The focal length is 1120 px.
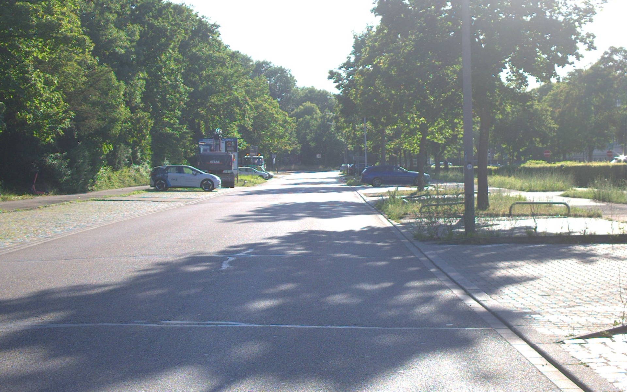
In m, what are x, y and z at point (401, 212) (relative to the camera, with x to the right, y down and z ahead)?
(2.51, 0.56, 30.97)

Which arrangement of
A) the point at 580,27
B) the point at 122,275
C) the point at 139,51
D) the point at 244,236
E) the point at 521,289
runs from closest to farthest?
the point at 521,289 < the point at 122,275 < the point at 244,236 < the point at 580,27 < the point at 139,51

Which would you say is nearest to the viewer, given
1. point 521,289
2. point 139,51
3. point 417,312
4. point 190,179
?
point 417,312

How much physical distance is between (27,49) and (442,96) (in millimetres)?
19438

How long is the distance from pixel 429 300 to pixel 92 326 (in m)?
3.94

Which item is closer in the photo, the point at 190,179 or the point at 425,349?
the point at 425,349

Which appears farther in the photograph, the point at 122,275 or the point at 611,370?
the point at 122,275

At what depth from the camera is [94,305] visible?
11972 mm

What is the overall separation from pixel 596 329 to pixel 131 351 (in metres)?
4.12

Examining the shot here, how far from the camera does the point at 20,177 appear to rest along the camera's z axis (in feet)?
182

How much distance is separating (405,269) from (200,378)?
8.52m

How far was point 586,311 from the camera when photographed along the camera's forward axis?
37.1ft

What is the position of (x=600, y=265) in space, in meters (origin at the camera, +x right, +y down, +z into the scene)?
(4.08, 1.03, 15.78)

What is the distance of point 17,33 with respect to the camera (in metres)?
44.8

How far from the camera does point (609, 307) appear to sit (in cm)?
1155

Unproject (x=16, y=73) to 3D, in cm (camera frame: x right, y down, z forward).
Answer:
(-1157, -460, 4387)

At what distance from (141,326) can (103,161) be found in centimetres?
5177

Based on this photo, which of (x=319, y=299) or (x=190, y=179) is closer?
(x=319, y=299)

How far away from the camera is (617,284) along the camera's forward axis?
13.5 metres

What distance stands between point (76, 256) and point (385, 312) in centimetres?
869

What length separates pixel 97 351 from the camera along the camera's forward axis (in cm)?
896

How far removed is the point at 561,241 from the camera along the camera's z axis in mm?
19614

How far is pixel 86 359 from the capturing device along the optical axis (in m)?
8.68
